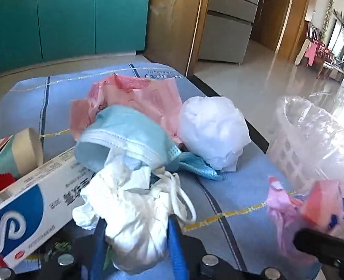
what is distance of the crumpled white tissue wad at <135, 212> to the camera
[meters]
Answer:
0.098 meters
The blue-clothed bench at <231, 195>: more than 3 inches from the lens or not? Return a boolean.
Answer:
true
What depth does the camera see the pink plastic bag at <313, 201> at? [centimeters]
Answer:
11.6 centimeters
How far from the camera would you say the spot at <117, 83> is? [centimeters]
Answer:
21.9 centimeters
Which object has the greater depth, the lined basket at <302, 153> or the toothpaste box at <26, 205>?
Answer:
the lined basket
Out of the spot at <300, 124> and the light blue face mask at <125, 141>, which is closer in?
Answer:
the light blue face mask at <125, 141>
